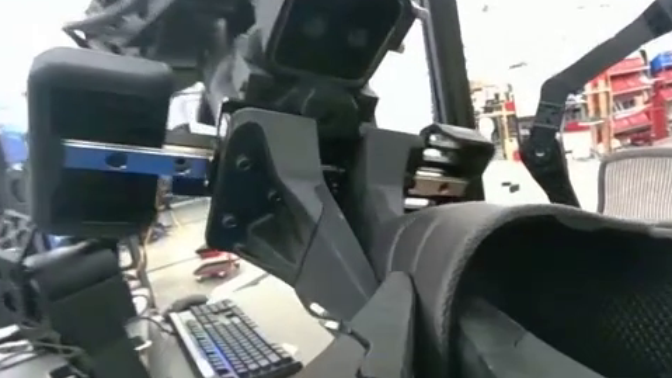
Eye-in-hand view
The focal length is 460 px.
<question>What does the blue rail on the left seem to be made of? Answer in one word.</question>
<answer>Metal</answer>
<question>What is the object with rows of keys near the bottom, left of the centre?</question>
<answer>It is a dark computer keyboard.</answer>
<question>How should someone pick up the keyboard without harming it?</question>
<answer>Lift it with support at both ends and take care not to pull on any cable.</answer>
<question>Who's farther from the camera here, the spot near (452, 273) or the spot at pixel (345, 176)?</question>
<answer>The spot at pixel (345, 176), I'd say.</answer>
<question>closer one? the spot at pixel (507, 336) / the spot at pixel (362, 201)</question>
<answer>The spot at pixel (507, 336) sits closer.</answer>
